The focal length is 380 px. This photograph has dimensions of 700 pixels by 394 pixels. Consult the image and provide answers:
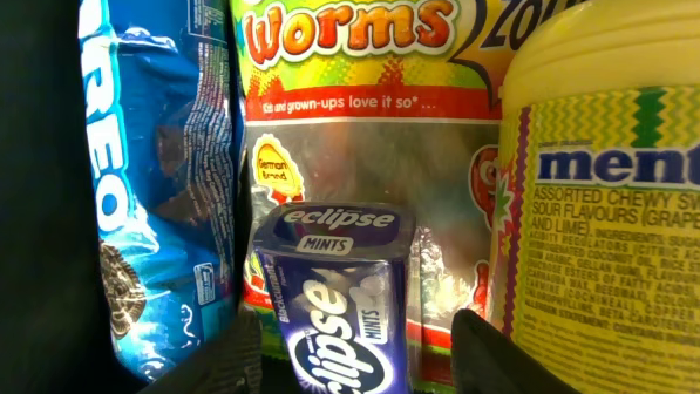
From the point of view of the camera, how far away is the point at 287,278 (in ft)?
0.329

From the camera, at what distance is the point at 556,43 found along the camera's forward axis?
73 mm

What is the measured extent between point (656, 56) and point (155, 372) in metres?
0.156

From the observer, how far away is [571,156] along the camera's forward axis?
6.9 centimetres

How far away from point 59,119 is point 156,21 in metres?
0.045

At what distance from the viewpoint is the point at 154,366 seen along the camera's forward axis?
0.127m

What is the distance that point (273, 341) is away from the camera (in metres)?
0.146

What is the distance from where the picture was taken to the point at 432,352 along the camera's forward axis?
0.121 m

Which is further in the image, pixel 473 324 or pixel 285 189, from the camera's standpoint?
pixel 285 189

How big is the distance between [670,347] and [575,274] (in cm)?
1.7

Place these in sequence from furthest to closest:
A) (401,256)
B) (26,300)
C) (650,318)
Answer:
(26,300) → (401,256) → (650,318)

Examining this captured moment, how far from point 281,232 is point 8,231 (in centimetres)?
8.0

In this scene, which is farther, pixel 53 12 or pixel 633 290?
pixel 53 12

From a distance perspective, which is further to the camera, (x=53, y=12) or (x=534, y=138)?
(x=53, y=12)

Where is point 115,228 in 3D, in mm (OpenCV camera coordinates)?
(-72, 10, 117)

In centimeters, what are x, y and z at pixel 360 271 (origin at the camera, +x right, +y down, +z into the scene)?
(0.3, 1.8, 9.2)

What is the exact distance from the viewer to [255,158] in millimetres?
139

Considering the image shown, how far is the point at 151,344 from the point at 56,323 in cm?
3.1

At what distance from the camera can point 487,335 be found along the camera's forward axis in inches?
2.97

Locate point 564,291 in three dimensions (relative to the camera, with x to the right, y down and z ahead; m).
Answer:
(0.042, 0.018, 0.074)

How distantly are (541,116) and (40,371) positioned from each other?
0.524 ft

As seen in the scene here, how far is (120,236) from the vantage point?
0.117 m

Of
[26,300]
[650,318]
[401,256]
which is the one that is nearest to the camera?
[650,318]
